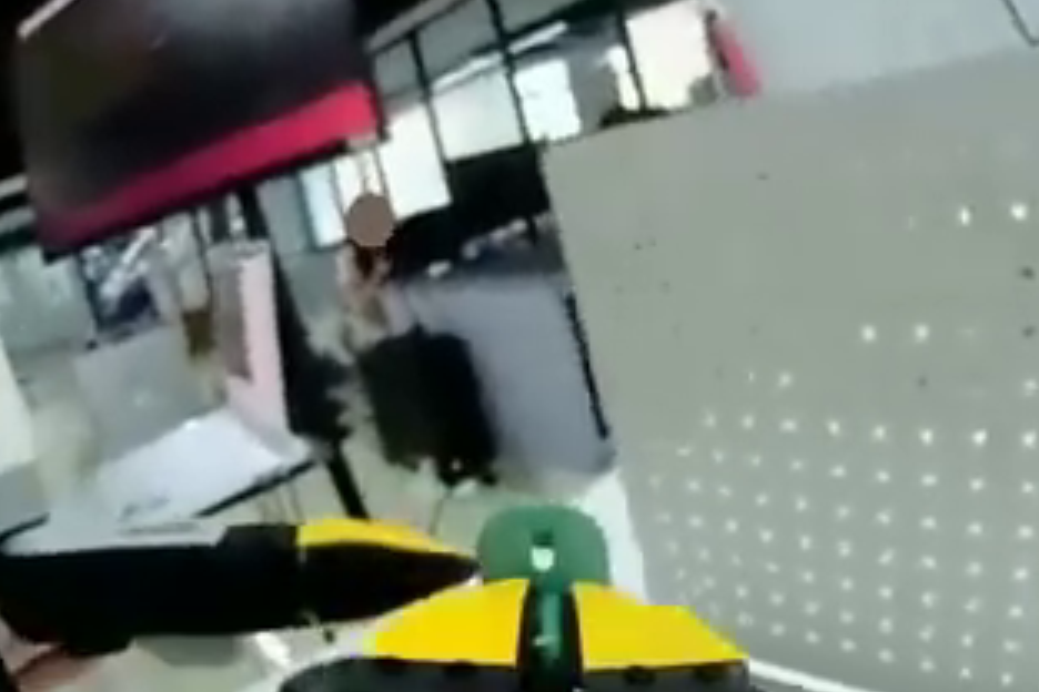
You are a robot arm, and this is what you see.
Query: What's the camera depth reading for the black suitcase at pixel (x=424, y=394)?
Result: 2669 millimetres
